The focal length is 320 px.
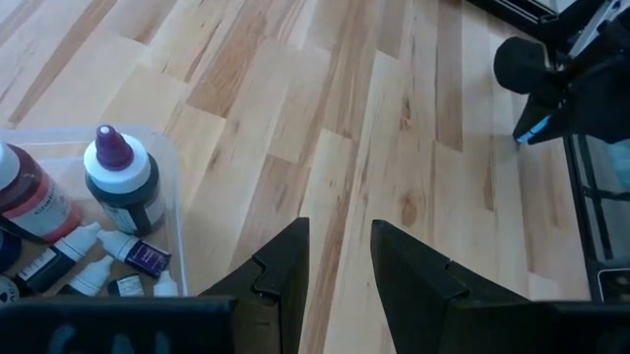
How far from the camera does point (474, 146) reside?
1.335ft

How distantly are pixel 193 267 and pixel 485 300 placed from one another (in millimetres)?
226

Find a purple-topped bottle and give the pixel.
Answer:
(123, 182)

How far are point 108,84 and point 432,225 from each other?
1.096 feet

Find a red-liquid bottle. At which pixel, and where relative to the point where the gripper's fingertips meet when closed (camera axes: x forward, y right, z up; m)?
[30, 201], offset (0.048, -0.153, 0.009)

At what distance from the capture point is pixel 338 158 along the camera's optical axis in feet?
1.066

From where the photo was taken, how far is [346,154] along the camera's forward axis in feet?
1.086

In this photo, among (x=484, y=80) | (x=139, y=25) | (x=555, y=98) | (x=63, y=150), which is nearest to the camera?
(x=63, y=150)

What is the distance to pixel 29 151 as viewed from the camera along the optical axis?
0.757ft

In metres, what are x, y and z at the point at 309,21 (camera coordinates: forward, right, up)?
(0.386, -0.009, 0.194)

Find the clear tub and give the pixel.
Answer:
(168, 171)

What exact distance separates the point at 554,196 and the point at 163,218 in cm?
47.4

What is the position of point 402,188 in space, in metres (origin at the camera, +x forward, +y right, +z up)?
(0.341, 0.091, -0.008)

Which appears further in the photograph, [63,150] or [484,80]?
[484,80]

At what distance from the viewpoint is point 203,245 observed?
0.249 m

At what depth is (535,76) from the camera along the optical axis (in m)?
0.336

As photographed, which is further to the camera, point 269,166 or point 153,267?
point 269,166

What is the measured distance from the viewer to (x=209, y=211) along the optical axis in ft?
0.854

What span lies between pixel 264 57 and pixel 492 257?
33.1 cm

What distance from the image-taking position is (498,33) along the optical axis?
0.538 m
